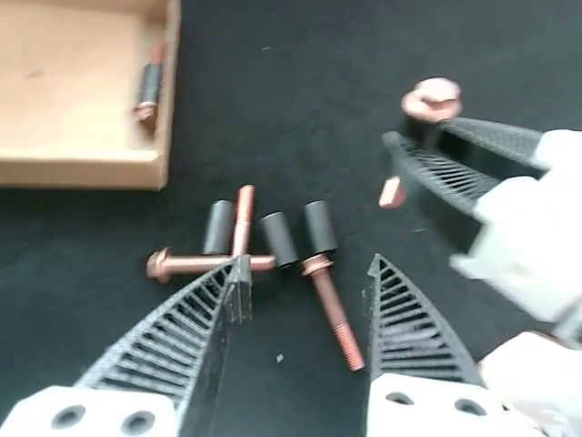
**Question:** Report the depth value at the surface at x=516, y=35. Tell me briefly.
**Answer:** The distance from the camera to the surface at x=516, y=35 is 40.9cm.

**Question:** How far off is the surface at x=227, y=34 from whoever took this picture? Tell me briefly.
**Answer:** The estimated depth of the surface at x=227, y=34 from the camera is 34.2cm.

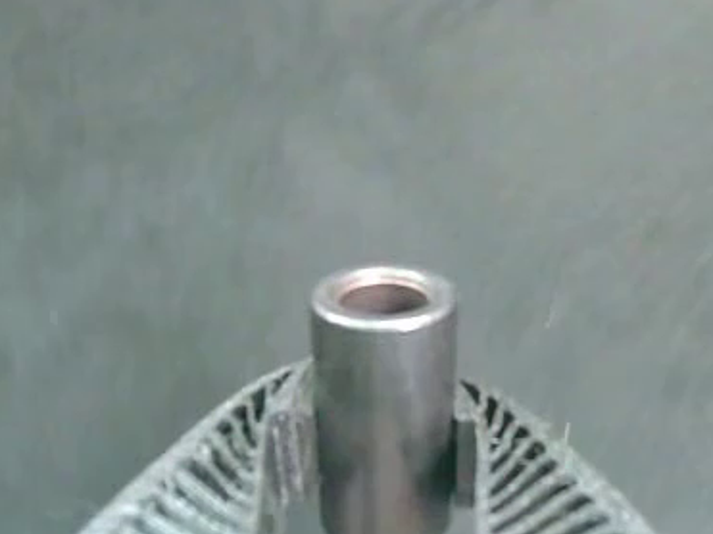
**Question:** Report the depth value at the surface at x=223, y=515. Tell me briefly.
**Answer:** The distance from the camera to the surface at x=223, y=515 is 9.7cm.

**Question:** How far off is the surface at x=571, y=62 from whoever took this picture? Tell me briefly.
**Answer:** The estimated depth of the surface at x=571, y=62 from the camera is 20.9cm.

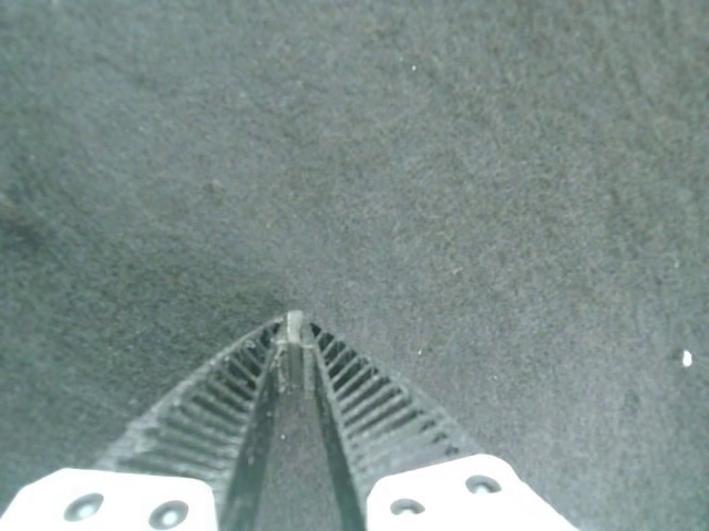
**Question:** Report the depth value at the surface at x=246, y=232. Tell me briefly.
**Answer:** The distance from the camera to the surface at x=246, y=232 is 12.6cm.

**Question:** How far off is the surface at x=37, y=111 from whoever took this picture? Tell me briefly.
**Answer:** The estimated depth of the surface at x=37, y=111 from the camera is 12.2cm.

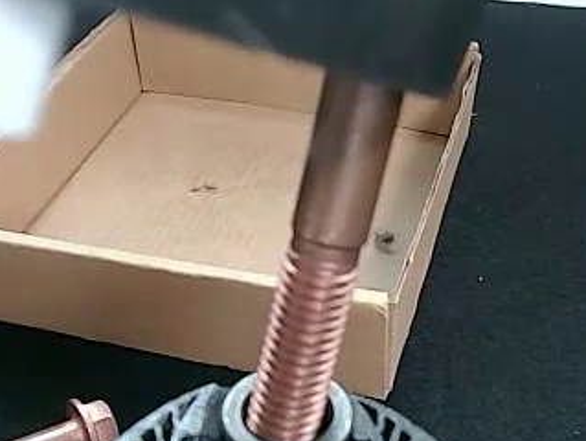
**Question:** Report the depth value at the surface at x=395, y=392. Tell me briefly.
**Answer:** The distance from the camera to the surface at x=395, y=392 is 27.2cm.

**Question:** How far off is the surface at x=250, y=125 from whoever took this picture? Tell me briefly.
**Answer:** The estimated depth of the surface at x=250, y=125 from the camera is 39.1cm.

